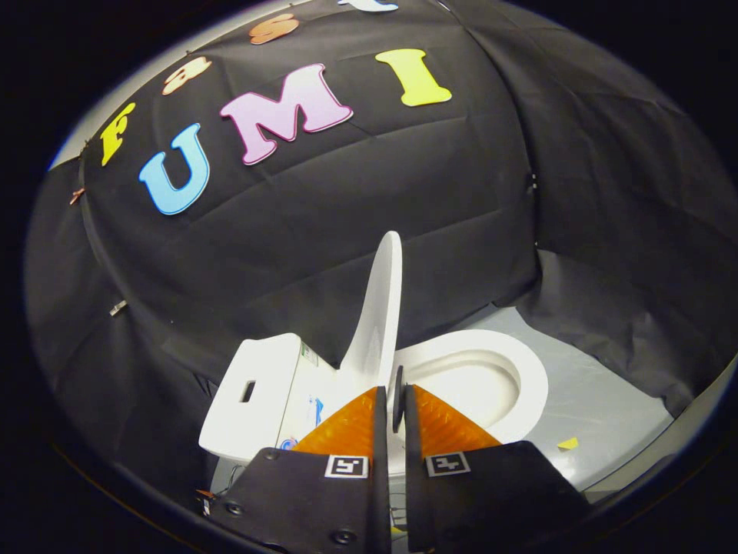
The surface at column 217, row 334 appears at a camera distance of 101.2 centimetres.
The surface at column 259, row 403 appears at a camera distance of 39.3 centimetres.
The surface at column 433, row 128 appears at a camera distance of 64.0 centimetres.
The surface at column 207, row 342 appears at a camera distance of 103.5 centimetres.
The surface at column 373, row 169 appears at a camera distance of 71.5 centimetres.
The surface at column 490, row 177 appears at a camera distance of 73.9 centimetres.
